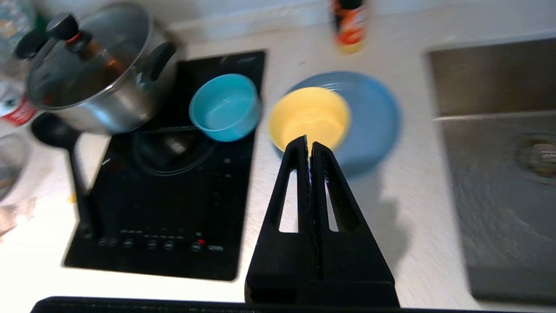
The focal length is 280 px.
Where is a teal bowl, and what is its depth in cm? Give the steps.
Position in the image: (224, 107)
Edges: (190, 119), (258, 98)
Apparent size = √((258 - 190)² + (119 - 98)²) = 71 px
Real size ≈ 11.6 cm
Distance from the camera = focal length · real size / apparent size = 280 · 11.6 / 71 = 45.7 cm
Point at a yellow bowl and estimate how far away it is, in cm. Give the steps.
Position in the image: (311, 113)
Edges: (269, 119), (350, 119)
Apparent size = 350 - 269 = 81 px
Real size ≈ 12.1 cm
Distance from the camera = focal length · real size / apparent size = 280 · 12.1 / 81 = 41.8 cm
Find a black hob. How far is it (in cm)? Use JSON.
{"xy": [167, 199], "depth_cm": 45.8}
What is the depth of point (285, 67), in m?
0.518
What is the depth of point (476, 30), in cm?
46.7
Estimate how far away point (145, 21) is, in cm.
49.2
